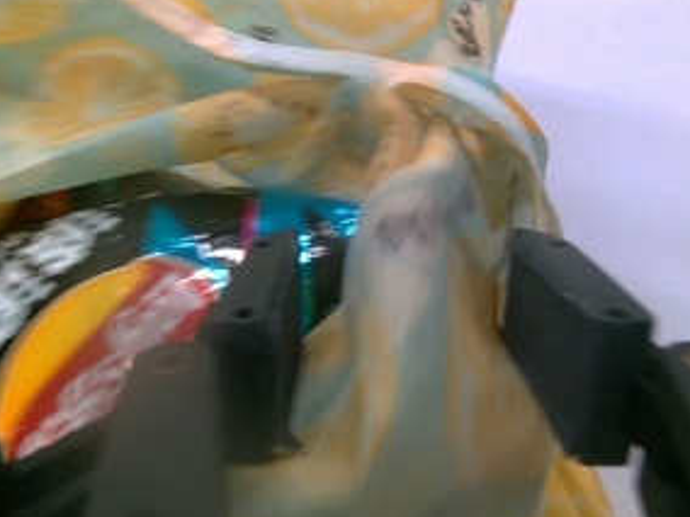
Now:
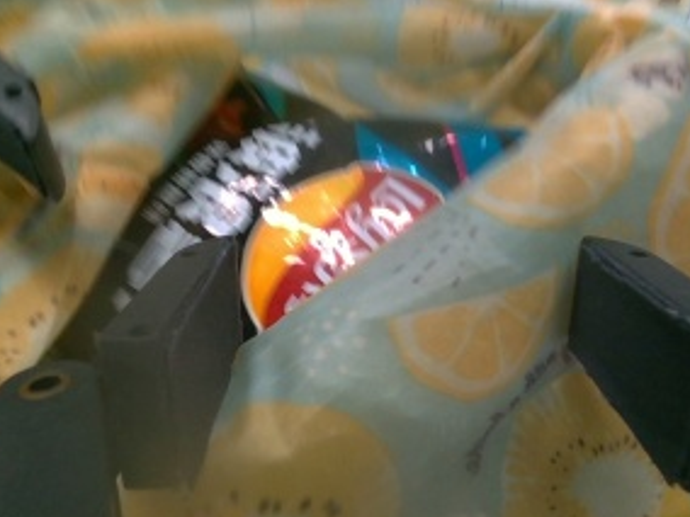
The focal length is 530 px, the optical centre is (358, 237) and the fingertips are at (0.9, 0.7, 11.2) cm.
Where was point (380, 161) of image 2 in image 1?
[167, 253]
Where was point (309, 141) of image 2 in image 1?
[105, 228]
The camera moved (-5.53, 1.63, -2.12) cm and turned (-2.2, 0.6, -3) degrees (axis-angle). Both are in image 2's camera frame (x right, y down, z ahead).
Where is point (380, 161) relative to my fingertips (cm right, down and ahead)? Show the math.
Same point in image 1: (167, 253)
Lens distortion: small
With the camera's turn undone = (167, 253) rotated by (2.2, -0.6, 3) degrees = (161, 222)
Disparity in x = 161 - 380 = -219 px
Pixels from centre = 161 - 358 = -197 px
Depth = (focal length * move right - pixels from centre * move ahead) / disparity = (530 * (-5.53) - (-197) * (-2.12)) / (-219) = (-2930.9 - 417.64) / (-219) = -3348.54 / (-219) = 15.3 cm
Right of the camera = (x - centre x) * depth / focal length = (380 - 358) * 15.3 / 530 = 0.6 cm
Down from the camera = (y - centre y) * depth / focal length = (161 - 237) * 15.3 / 530 = -2.2 cm
Offset = (right, down, depth) - fingertips = (0.6, -2.2, 15.3) - (0.9, 0.7, 11.2) = (-0.3, -2.9, 4.1) cm
If I closed now, would that point be between the fingertips? no
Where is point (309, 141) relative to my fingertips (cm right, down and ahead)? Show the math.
Same point in image 1: (105, 228)
Lens distortion: small
With the camera's turn undone = (105, 228) rotated by (2.2, -0.6, 3) degrees = (99, 194)
Disparity in x = 99 - 309 = -210 px
Pixels from centre = 99 - 358 = -259 px
Depth = (focal length * move right - pixels from centre * move ahead) / disparity = (530 * (-5.53) - (-259) * (-2.12)) / (-210) = (-2930.9 - 549.08) / (-210) = -3479.98 / (-210) = 16.6 cm
Right of the camera = (x - centre x) * depth / focal length = (309 - 358) * 16.6 / 530 = -1.5 cm
Down from the camera = (y - centre y) * depth / focal length = (141 - 237) * 16.6 / 530 = -3.0 cm
Offset = (right, down, depth) - fingertips = (-1.5, -3.0, 16.6) - (0.9, 0.7, 11.2) = (-2.4, -3.7, 5.4) cm
If I closed now, would that point be between the fingertips? no
